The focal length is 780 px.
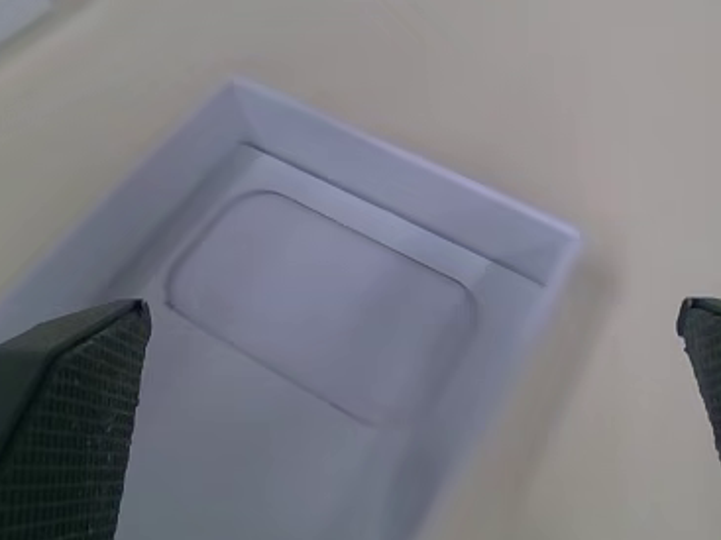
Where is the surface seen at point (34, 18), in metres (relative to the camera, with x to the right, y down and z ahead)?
(-0.111, -0.086, 0.262)

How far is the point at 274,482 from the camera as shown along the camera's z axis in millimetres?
163

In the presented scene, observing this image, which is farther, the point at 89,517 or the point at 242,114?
the point at 242,114

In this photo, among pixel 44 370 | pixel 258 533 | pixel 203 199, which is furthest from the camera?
pixel 203 199

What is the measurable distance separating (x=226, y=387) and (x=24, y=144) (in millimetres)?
107

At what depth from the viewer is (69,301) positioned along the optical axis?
0.631 ft

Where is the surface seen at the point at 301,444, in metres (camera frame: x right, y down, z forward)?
(-0.013, 0.038, 0.169)

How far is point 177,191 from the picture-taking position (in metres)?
0.213

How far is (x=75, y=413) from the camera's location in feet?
0.249

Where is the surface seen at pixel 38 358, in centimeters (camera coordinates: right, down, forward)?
(-3.1, 0.8, 7.4)

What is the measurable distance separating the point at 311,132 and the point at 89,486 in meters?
0.147

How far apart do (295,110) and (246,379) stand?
0.076 metres

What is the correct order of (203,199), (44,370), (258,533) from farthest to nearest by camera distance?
(203,199)
(258,533)
(44,370)

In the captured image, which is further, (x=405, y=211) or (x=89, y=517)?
(x=405, y=211)

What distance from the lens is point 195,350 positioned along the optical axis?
0.603 feet

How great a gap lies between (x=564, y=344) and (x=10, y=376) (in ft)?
0.447

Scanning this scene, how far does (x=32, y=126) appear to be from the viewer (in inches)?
9.16

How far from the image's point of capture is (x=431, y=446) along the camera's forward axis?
0.549ft

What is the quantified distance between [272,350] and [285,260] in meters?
0.026

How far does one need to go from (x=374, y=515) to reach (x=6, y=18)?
0.203 metres

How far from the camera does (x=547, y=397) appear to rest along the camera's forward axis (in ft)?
0.568

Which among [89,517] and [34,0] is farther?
[34,0]

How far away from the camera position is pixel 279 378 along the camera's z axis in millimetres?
180
